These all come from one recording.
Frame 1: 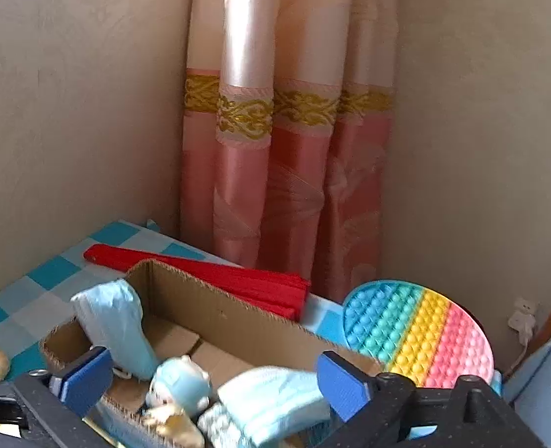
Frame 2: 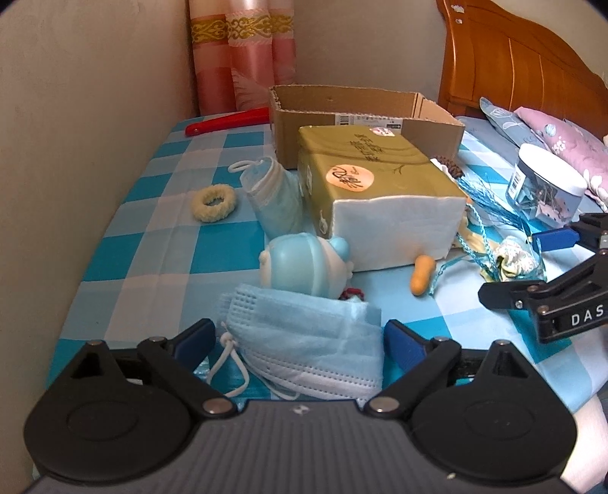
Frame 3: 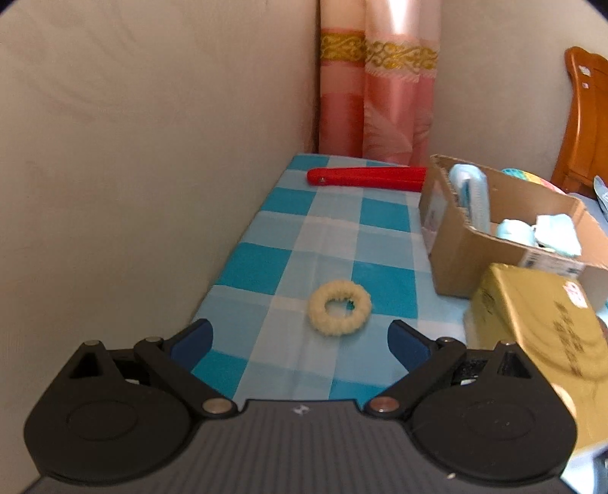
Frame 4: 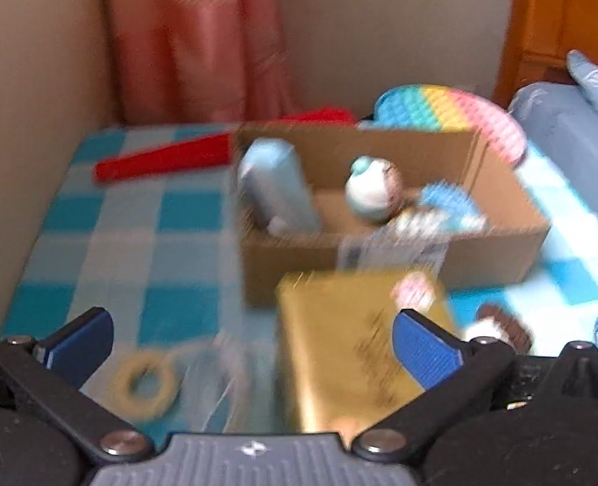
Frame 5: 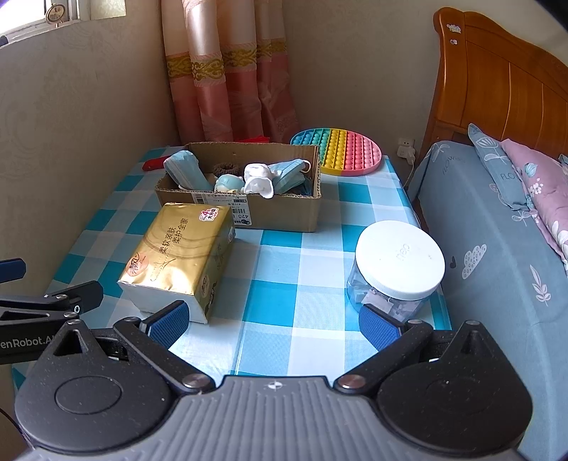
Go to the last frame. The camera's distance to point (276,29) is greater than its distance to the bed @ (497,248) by 225 mm.
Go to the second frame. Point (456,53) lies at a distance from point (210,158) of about 1109 mm.
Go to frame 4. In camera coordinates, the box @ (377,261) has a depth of 274 mm.
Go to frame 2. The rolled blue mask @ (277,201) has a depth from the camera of 187 mm.
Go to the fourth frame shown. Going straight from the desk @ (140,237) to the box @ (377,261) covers 196 mm.
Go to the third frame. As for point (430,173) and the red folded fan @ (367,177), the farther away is the red folded fan @ (367,177).
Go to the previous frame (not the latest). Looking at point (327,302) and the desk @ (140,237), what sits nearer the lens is point (327,302).
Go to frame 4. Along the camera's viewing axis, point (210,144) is 430 mm out.
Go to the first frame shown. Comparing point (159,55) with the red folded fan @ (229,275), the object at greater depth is point (159,55).
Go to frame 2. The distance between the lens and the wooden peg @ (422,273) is 176 mm.
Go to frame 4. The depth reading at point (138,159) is 411 mm.
